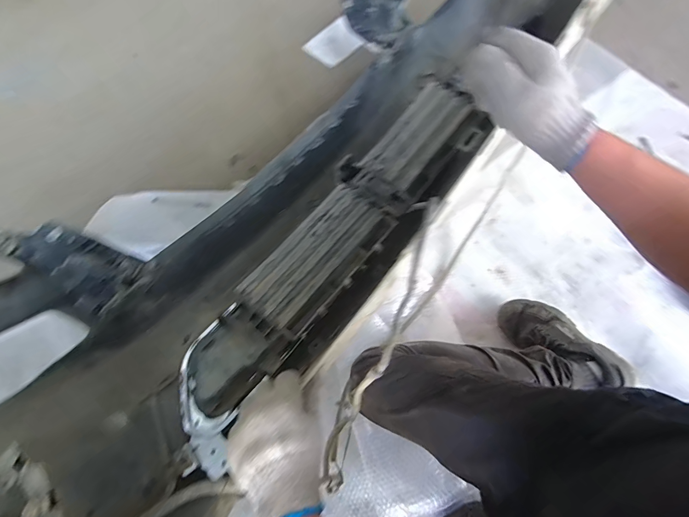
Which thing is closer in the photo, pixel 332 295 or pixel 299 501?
pixel 299 501

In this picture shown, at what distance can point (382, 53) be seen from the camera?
3.079 ft

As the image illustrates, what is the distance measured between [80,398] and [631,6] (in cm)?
190.7

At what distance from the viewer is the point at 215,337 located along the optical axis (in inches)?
27.03

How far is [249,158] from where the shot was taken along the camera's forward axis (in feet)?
3.364

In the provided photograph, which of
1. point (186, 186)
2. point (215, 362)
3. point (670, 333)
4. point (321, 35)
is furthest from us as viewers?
point (321, 35)

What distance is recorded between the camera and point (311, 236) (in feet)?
2.249

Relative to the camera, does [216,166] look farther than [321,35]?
No

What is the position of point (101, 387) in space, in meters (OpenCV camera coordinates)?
(-0.446, 0.236, 0.649)

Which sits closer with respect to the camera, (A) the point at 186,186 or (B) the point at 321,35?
(A) the point at 186,186

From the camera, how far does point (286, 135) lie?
1.036 meters

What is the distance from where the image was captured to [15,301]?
2.128 feet

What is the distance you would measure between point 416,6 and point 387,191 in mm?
906

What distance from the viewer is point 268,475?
0.327 m

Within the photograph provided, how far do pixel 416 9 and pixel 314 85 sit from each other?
488mm

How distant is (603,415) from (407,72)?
0.933 m

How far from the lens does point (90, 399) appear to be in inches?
24.80

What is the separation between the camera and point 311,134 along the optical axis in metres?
0.870

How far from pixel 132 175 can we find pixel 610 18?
1.673 meters

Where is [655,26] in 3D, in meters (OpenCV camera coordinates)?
(1.053, -0.786, 1.199)

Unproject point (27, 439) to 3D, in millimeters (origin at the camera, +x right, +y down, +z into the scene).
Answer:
(-483, 275, 540)

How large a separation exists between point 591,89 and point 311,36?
90.0 cm

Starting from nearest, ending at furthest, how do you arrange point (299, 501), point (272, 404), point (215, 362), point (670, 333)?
point (299, 501) → point (272, 404) → point (215, 362) → point (670, 333)
